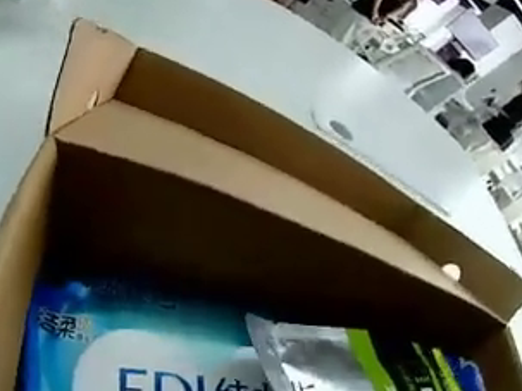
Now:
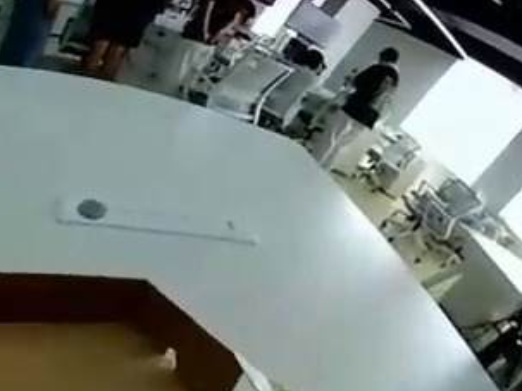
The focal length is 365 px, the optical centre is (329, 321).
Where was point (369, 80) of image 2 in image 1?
[518, 107]
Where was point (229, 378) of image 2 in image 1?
[518, 297]
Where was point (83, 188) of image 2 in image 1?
[328, 110]
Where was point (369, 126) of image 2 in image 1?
[501, 150]
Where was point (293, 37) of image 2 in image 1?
[449, 40]
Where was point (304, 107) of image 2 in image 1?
[444, 111]
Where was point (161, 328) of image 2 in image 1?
[435, 248]
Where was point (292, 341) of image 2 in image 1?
hidden
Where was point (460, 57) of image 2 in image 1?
out of view
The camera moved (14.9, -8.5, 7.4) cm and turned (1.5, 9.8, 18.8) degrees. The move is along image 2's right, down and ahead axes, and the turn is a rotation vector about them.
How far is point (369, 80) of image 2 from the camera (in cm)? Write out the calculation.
Same point in image 1: (518, 107)
Lens distortion: too large to triangulate
Depth by eye ≈ 289.6 cm
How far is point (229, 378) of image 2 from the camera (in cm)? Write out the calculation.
Same point in image 1: (518, 297)
Lens distortion: too large to triangulate
Depth by eye ≈ 20.7 cm
